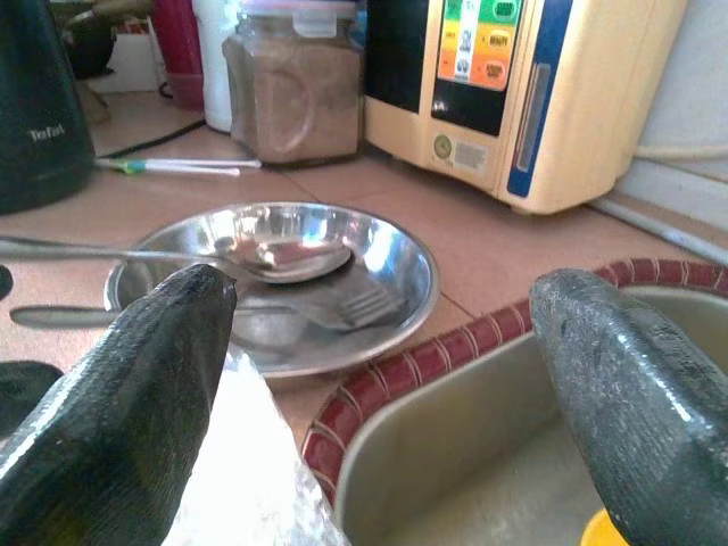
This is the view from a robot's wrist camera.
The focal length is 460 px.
Operator: Please report the distance between the lens and the spot at column 183, row 196.
A. 26.6 cm B. 38.5 cm
Robot: B.
Operator: What's the distance to the spot at column 498, row 113 from the camera position?
A. 14.8 cm B. 70.9 cm C. 6.8 cm D. 32.4 cm
Robot: D.
Operator: Can you see whether the spot at column 683, row 31 or the spot at column 255, row 307 is farther from the camera?
A. the spot at column 255, row 307 B. the spot at column 683, row 31
Robot: B.
Operator: I'd like the distance from the camera to the spot at column 701, row 145.
A. 14.8 cm B. 36.9 cm C. 23.3 cm D. 9.4 cm
Robot: B.
Operator: depth from camera for the spot at column 135, row 179
A. 27.6 cm B. 41.2 cm C. 18.5 cm
Robot: B.
Operator: Depth to the spot at column 468, row 217, please.
A. 51.3 cm B. 36.5 cm
Robot: B.
